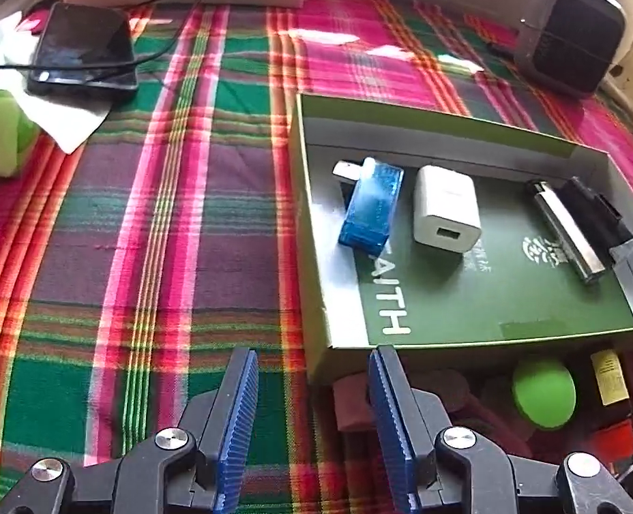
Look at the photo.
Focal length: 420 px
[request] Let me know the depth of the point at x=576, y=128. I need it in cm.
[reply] The depth is 35.1 centimeters.
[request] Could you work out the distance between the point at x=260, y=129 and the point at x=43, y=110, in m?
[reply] I get 0.129 meters.
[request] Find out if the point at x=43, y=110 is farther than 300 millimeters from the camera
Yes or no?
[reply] No.
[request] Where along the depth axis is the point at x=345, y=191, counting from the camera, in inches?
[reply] That's 8.7 inches.
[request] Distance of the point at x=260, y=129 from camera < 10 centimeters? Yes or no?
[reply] No.
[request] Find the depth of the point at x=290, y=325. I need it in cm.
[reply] Close to 17.2 centimeters.
